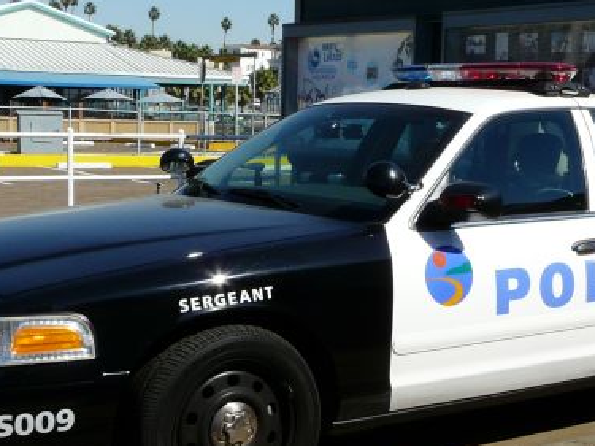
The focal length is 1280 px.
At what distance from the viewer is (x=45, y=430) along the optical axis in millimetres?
4252

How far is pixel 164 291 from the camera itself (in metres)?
4.42

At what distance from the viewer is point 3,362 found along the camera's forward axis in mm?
4232

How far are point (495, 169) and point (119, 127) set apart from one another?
1511 inches

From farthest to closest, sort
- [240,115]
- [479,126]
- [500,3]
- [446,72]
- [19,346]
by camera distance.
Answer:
[240,115], [500,3], [446,72], [479,126], [19,346]

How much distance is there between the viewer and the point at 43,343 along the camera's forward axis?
14.0 ft

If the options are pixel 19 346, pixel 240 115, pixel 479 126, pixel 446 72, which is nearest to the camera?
pixel 19 346

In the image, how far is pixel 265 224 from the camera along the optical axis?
16.4 ft

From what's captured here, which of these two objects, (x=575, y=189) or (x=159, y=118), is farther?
(x=159, y=118)

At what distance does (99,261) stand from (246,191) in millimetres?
1210

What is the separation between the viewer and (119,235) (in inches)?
192

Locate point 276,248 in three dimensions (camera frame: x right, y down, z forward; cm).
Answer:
(-8, 9, 475)

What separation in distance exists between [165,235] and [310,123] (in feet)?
4.54

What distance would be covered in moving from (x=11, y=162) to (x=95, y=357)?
77.1ft

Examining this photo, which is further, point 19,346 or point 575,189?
point 575,189

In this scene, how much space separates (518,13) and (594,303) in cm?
741

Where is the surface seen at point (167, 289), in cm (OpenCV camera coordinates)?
(-45, 23, 443)

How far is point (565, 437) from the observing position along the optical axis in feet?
19.7

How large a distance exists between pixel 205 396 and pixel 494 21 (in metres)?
9.10

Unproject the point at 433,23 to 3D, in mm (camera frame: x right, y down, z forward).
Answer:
(1500, -2196, 14008)

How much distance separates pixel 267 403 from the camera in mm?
4643

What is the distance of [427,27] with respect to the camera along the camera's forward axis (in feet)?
46.1
